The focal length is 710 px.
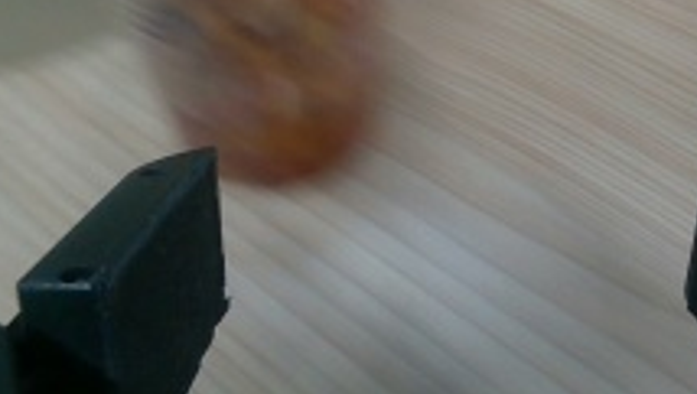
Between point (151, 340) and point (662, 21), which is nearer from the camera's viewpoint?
point (151, 340)

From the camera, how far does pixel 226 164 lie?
0.169m

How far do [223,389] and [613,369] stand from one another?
0.079 meters

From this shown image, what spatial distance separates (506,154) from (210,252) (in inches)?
3.77

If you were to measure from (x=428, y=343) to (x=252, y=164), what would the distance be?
57mm

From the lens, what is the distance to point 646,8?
192 millimetres

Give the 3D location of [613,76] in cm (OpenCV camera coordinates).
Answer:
(7.0, -3.2, 18.0)

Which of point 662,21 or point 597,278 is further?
point 662,21

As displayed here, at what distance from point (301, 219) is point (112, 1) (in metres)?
0.079

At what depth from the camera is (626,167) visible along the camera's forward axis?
0.547 feet

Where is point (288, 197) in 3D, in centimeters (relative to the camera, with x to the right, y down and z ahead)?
(-1.4, 0.0, 16.6)

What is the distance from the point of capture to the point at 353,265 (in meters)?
0.156

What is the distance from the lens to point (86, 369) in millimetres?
70

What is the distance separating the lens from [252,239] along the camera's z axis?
0.161m

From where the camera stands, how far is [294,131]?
0.165 meters

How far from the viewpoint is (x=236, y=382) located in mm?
145

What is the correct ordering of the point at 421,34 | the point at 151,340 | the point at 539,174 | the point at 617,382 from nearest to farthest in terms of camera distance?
the point at 151,340 → the point at 617,382 → the point at 539,174 → the point at 421,34

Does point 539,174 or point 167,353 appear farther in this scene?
point 539,174

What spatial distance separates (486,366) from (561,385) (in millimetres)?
15

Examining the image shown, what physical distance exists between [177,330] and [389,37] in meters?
0.124

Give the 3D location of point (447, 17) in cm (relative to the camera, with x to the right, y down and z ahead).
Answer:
(2.8, -5.0, 19.3)

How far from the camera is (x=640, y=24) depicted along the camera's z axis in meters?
0.190

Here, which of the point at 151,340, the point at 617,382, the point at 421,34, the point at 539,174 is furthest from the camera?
the point at 421,34
